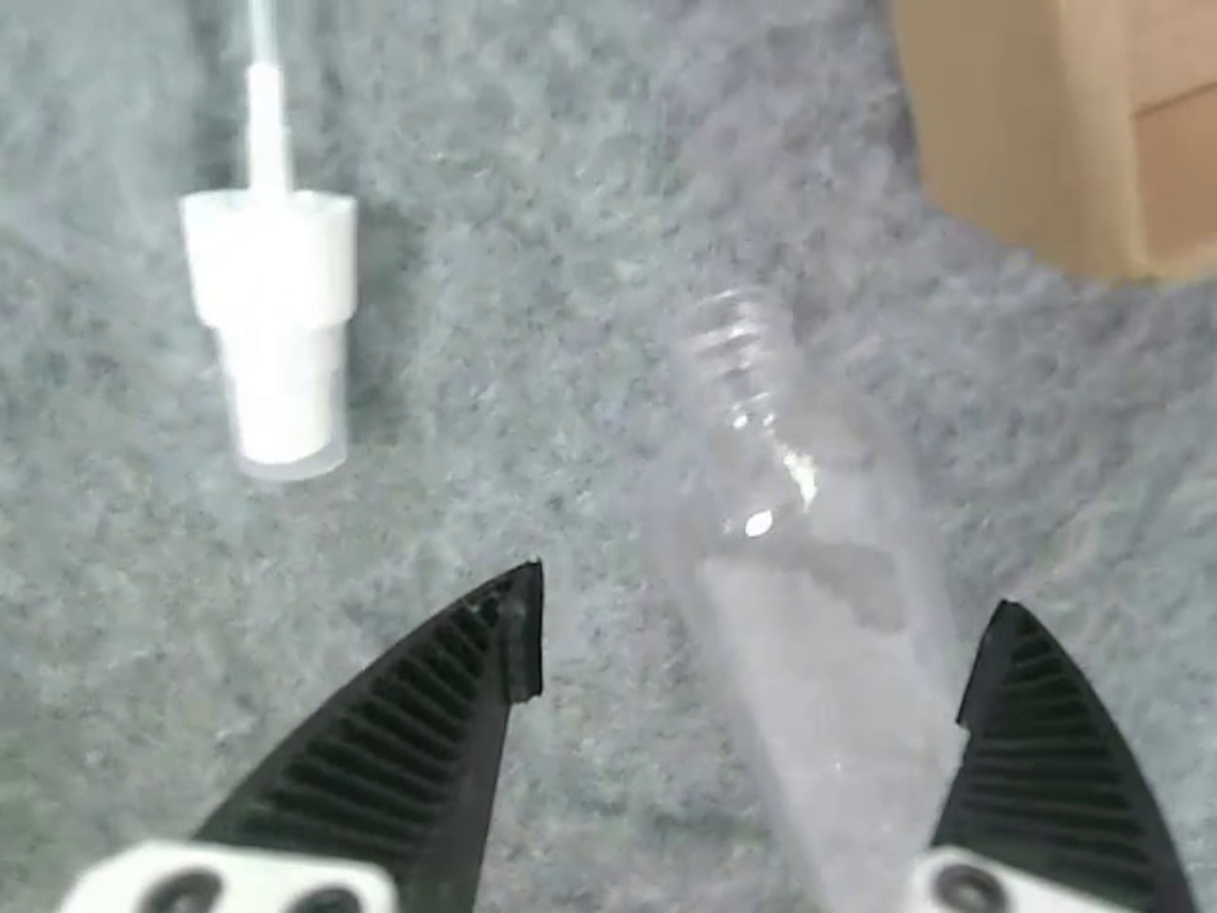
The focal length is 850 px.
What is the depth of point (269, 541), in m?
0.159
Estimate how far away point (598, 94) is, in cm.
13.1
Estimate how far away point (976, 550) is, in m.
0.166
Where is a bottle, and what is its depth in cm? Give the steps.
Position in the image: (795, 552)
Edge pixels: (703, 648), (932, 546)
Size in the image = √((932 − 703)² + (648 − 546)²) = 251 px
Real size ≈ 4.9 cm
Depth = focal length × real size ÷ size in the image = 850 × 4.9 ÷ 251 = 16.6 cm
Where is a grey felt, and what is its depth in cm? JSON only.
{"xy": [567, 166], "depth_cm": 13.5}
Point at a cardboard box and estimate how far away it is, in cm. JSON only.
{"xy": [1067, 113], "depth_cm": 8.5}
